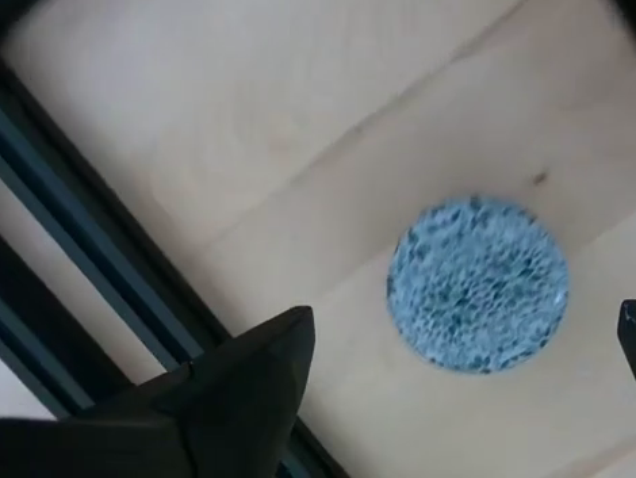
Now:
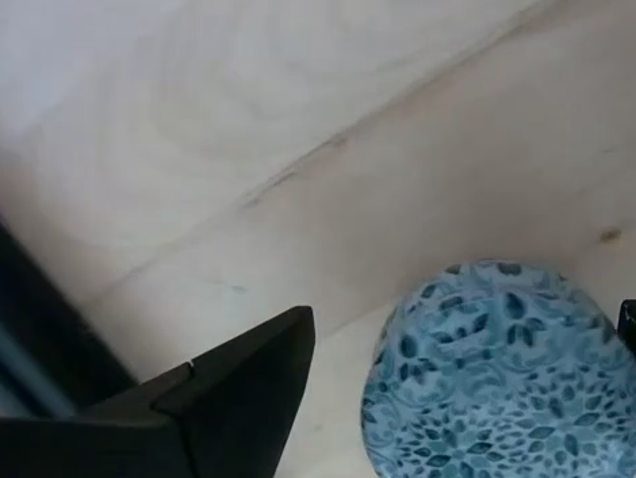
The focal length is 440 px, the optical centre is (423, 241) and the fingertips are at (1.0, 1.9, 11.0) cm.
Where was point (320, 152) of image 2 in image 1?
[344, 138]
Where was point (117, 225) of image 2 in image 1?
[208, 204]
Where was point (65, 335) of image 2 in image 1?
[173, 285]
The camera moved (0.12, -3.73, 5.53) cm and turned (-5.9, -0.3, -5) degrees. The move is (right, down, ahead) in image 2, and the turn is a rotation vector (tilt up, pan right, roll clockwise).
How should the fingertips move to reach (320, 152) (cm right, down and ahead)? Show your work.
Same point in image 1: (344, 138)
Lens distortion: small
Without the rotation = (344, 138) rotated by (5.9, 0.3, 5) degrees = (356, 82)
Disparity in y = 82 − 152 = -70 px
Pixels from centre = 82 − 241 = -159 px
Depth = (focal length × move down − pixels from centre × move ahead) / disparity = (440 × (-3.73) − (-159) × 5.53) / (-70) = (-1641.2 − (-879.27)) / (-70) = -761.93 / (-70) = 10.9 cm
Right of the camera = (x − centre x) × depth / focal length = (320 − 423) × 10.9 / 440 = -2.6 cm
Down from the camera = (y − centre y) × depth / focal length = (152 − 241) × 10.9 / 440 = -2.2 cm
Offset = (right, down, depth) − fingertips = (-2.6, -2.2, 10.9) − (1.0, 1.9, 11.0) = (-3.6, -4.1, -0.1) cm
Between the fingers? no
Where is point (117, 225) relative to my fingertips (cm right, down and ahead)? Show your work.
Same point in image 1: (208, 204)
Lens distortion: small
Without the rotation = (208, 204) rotated by (5.9, 0.3, 5) degrees = (213, 139)
Disparity in x = 213 − 117 = 96 px
Pixels from centre = 213 − 423 = -210 px
Depth = (focal length × move right − pixels from centre × move ahead) / disparity = (440 × 0.12 − (-210) × 5.53) / 96 = (52.8 − (-1161.3)) / 96 = 1214.1 / 96 = 12.6 cm
Right of the camera = (x − centre x) × depth / focal length = (117 − 423) × 12.6 / 440 = -8.8 cm
Down from the camera = (y − centre y) × depth / focal length = (225 − 241) × 12.6 / 440 = -0.5 cm
Offset = (right, down, depth) − fingertips = (-8.8, -0.5, 12.6) − (1.0, 1.9, 11.0) = (-9.8, -2.4, 1.6) cm
Between the fingers? no
